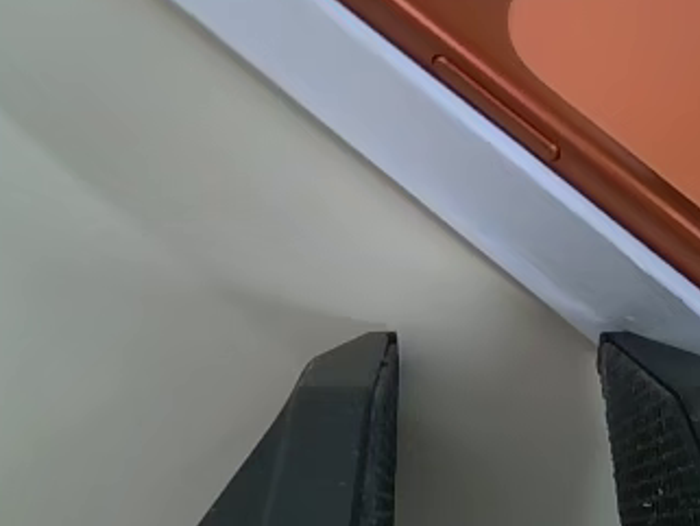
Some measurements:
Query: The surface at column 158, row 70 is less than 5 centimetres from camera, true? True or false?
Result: false
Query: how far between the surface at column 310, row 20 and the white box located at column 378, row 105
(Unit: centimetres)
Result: Between the surface at column 310, row 20 and the white box located at column 378, row 105, the distance is 1.2 centimetres.
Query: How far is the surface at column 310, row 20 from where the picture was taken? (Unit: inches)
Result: The surface at column 310, row 20 lies at roughly 3.7 inches from the camera.
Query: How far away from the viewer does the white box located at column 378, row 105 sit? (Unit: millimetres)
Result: The white box located at column 378, row 105 is at a depth of 97 millimetres.
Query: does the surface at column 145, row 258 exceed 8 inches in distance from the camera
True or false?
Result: false
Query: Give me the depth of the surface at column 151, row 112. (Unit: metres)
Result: The estimated depth of the surface at column 151, row 112 from the camera is 0.109 metres.
